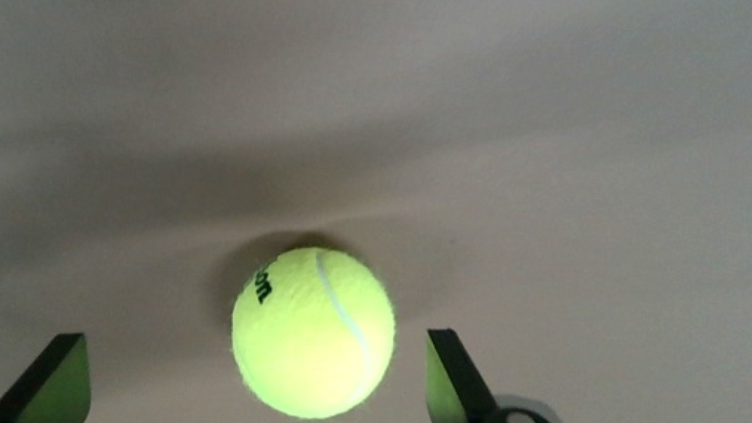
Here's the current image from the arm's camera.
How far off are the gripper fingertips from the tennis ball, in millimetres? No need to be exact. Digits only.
48
